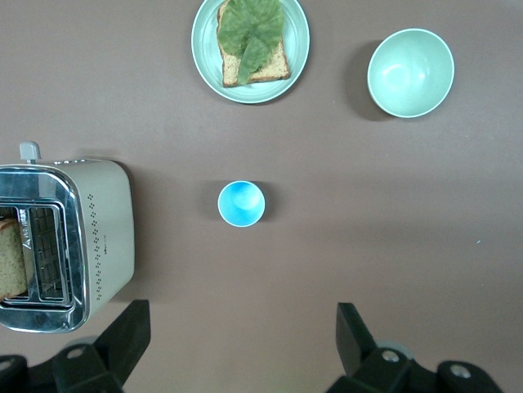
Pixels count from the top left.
<question>If this shot were printed on clear film and looked at from the back, would the toaster located at 71,208 appear on the left or right of the blue cup located at 240,200?</question>
<answer>Right</answer>
<question>Splitting the image with a vertical line between the blue cup located at 240,200 and the toaster located at 71,208, is the toaster located at 71,208 in the right or left part?</question>
<answer>Left</answer>
